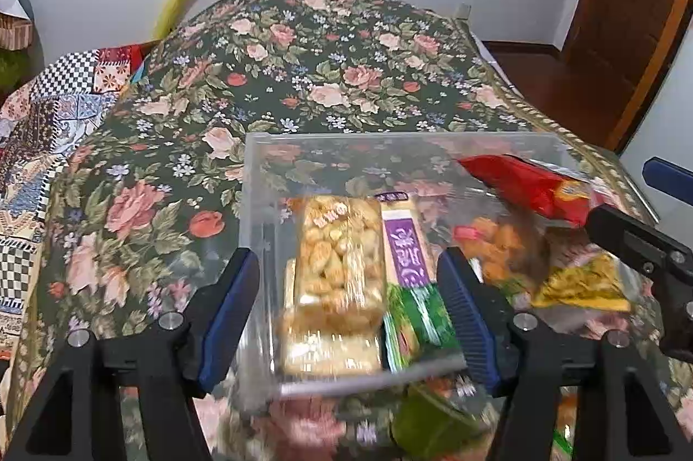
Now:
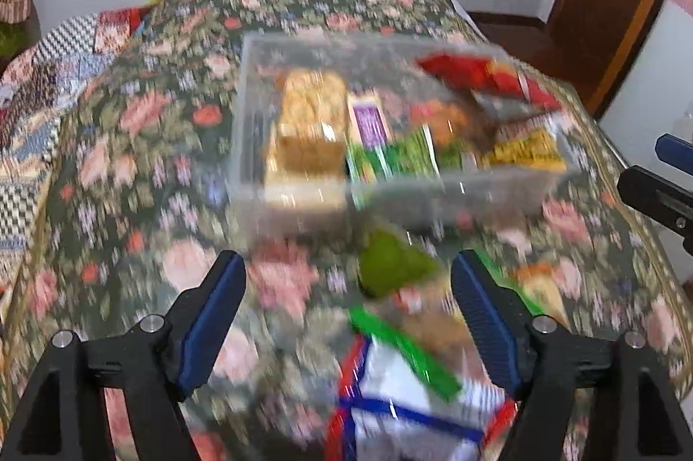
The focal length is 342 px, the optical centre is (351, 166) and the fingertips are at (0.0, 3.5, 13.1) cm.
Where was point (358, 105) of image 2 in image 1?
[390, 219]
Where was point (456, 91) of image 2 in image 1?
[509, 205]
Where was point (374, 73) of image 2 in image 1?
[407, 166]
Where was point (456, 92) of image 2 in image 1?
[508, 206]
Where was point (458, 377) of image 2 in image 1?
out of view
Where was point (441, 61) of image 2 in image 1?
[489, 165]
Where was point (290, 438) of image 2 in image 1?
out of view
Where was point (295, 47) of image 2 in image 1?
[311, 141]
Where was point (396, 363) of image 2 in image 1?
out of view
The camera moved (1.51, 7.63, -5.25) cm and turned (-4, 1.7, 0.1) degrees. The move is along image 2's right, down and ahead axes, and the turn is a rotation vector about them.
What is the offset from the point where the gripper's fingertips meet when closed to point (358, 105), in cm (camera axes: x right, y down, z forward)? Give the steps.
Match in image 1: (390, 219)
Lens distortion: small
Without the rotation = (390, 219) rotated by (4, -1.7, -0.1) degrees = (380, 195)
Shift in y = 195 - 105 = 90 px
Pixels from centre = 195 - 166 = 29 px
Depth = (focal length × move down - pixels from centre × move ahead) / shift = (342 × 7.63 - 29 × (-5.25)) / 90 = (2609.46 - (-152.25)) / 90 = 2761.71 / 90 = 30.7 cm
Right of the camera = (x - centre x) × depth / focal length = (358 - 351) × 30.7 / 342 = 0.6 cm
Down from the camera = (y - centre y) × depth / focal length = (105 - 166) × 30.7 / 342 = -5.5 cm
Offset = (right, down, depth) - fingertips = (0.6, -5.5, 30.7) - (0.0, 3.5, 13.1) = (0.6, -9.0, 17.6) cm
Between the fingers? no
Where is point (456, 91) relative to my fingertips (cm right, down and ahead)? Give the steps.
Match in image 1: (509, 205)
Lens distortion: too large to triangulate
Depth ≈ 28.2 cm
Right of the camera ≈ 9.2 cm
Down from the camera ≈ -6.5 cm
Offset = (right, down, depth) - fingertips = (9.2, -6.5, 28.2) - (0.0, 3.5, 13.1) = (9.2, -10.0, 15.1) cm
Between the fingers? no
